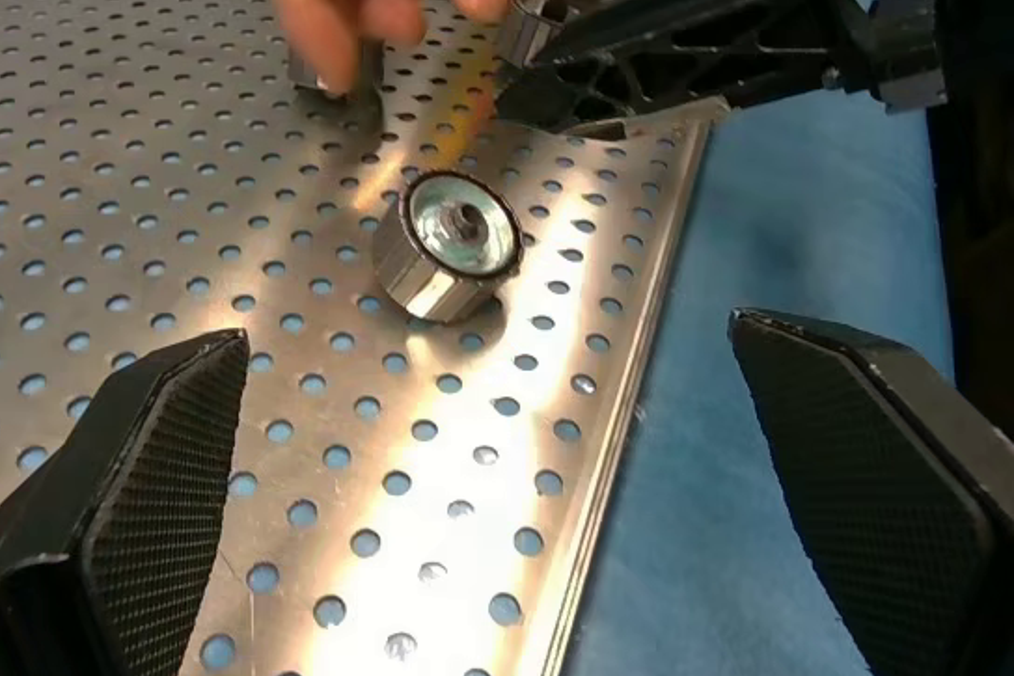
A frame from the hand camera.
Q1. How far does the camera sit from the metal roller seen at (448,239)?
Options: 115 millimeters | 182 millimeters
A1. 182 millimeters

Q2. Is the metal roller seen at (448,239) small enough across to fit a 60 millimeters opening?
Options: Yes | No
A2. Yes

